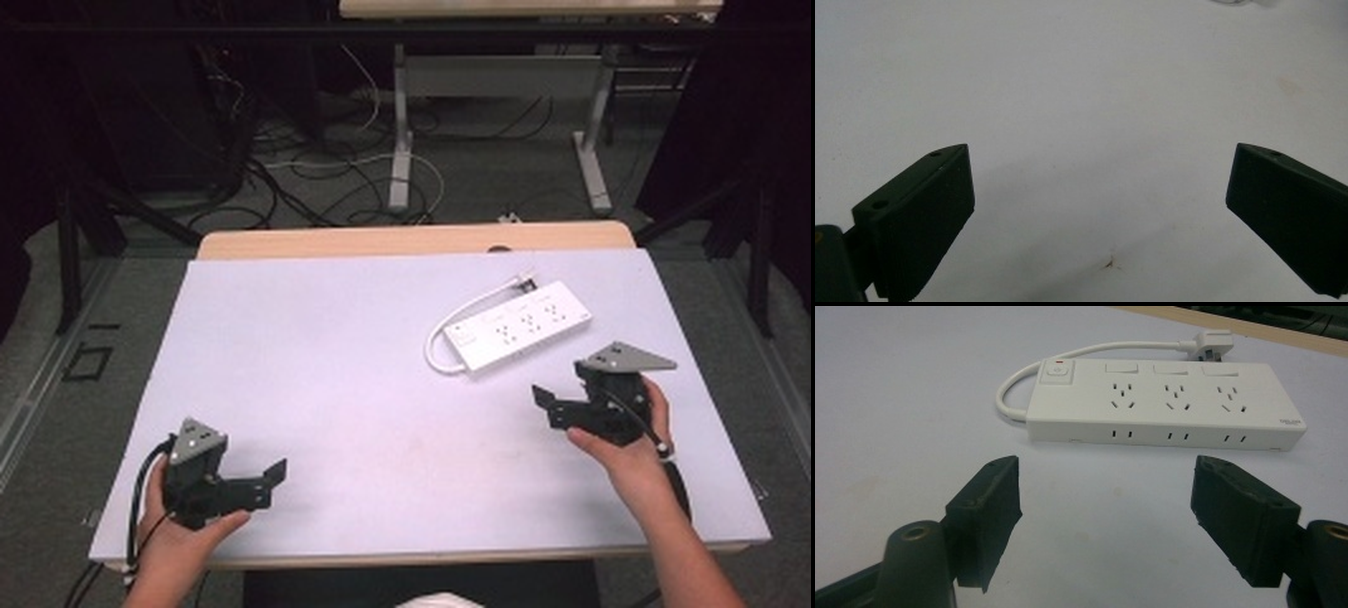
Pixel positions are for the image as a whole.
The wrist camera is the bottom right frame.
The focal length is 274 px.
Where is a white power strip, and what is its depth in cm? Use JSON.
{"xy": [1167, 402], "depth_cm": 22.1}
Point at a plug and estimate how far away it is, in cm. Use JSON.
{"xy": [1212, 342], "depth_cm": 26.4}
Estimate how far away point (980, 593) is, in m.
0.156
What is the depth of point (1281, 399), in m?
0.219
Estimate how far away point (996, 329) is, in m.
0.354
